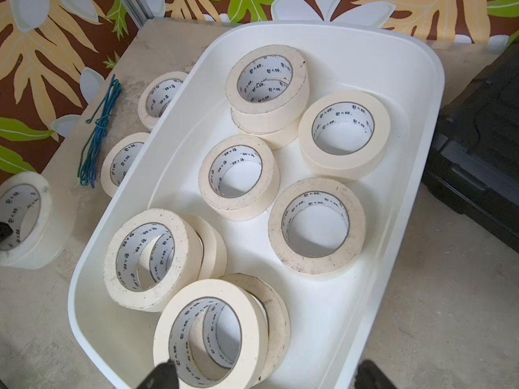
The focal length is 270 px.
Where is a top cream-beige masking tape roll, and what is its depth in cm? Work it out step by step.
Position in the image: (268, 81)
Endpoints: (256, 49), (281, 129)
Size in the image = √((281 - 256)² + (129 - 49)²) = 84 px
Actual size ≈ 12.3 cm
Distance from the camera = focal length · actual size / size in the image = 270 · 12.3 / 84 = 39.5 cm
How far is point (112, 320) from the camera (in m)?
0.334
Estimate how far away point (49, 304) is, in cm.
42.9
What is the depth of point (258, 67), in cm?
39.7
